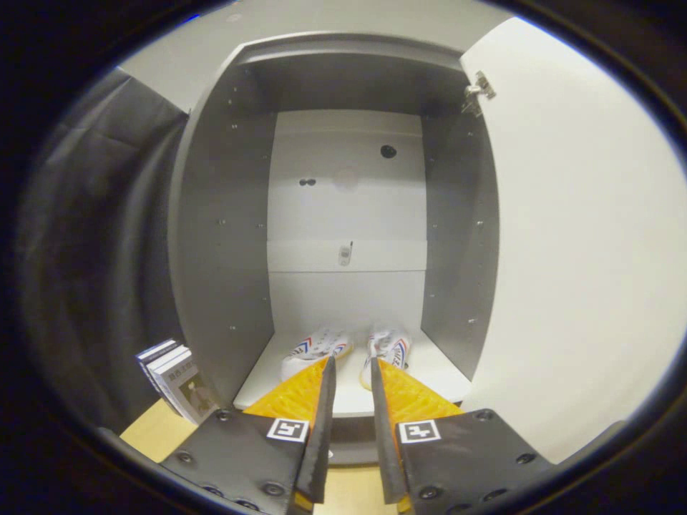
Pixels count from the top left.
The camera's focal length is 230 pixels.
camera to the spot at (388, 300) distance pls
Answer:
0.505 metres
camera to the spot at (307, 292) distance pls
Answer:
0.499 metres
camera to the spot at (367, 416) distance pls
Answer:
0.237 metres
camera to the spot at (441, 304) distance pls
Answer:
0.409 metres
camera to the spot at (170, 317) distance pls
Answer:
0.660 metres
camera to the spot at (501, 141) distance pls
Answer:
0.194 metres
